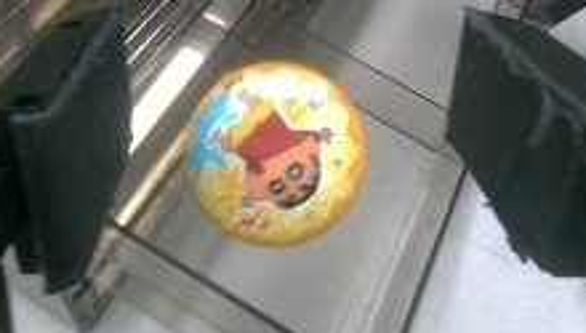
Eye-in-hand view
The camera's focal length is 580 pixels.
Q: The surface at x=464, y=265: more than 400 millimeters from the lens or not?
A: No
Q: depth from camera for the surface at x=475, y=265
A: Approximately 232 millimeters
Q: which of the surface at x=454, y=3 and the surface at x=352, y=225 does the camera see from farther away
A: The surface at x=454, y=3
